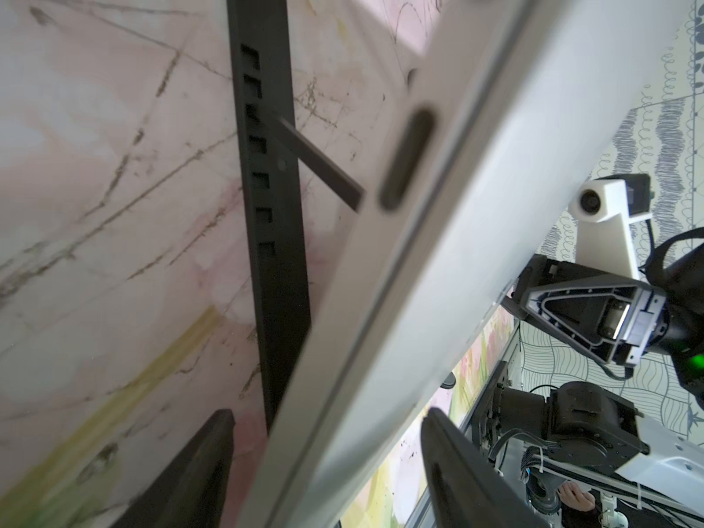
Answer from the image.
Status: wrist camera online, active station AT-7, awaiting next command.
- When you look at this photo, can you tell me which of the two, the spot at (185,265) or the spot at (452,449), is positioned farther away from the camera that took it?
- The spot at (185,265)
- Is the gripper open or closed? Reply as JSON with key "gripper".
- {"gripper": "open"}
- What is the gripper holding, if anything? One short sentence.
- The gripper doesn't appear to be holding anything.
- Between the spot at (346,22) and the dark stand @ (273,218), what's closest to the camera?
- The dark stand @ (273,218)
- please estimate depth for the spot at (266,313)
- 0.125 m
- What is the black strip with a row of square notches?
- Part of an adjustable stand
- Taking depth into account, what's the distance between the spot at (140,292) and the spot at (452,449)?
- 0.099 m
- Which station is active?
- Station AT-7
